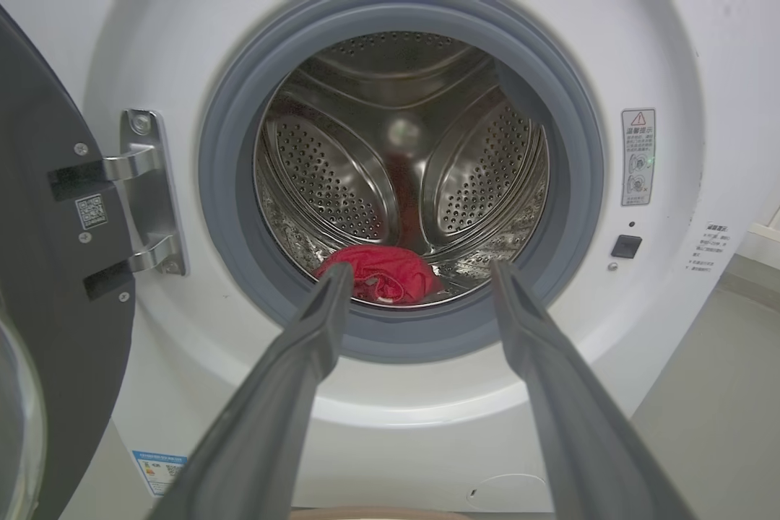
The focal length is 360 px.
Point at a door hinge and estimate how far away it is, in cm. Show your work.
Location: (136, 170)
Edge pixels: (126, 109), (154, 268)
Size in the image = sqrt((154 - 126)^2 + (268 - 109)^2) = 161 px
Real size: about 12.3 cm
Depth = focal length * real size / size in the image = 360 * 12.3 / 161 = 27.5 cm
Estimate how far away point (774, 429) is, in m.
0.771
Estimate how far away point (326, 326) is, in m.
0.087
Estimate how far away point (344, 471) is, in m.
0.448
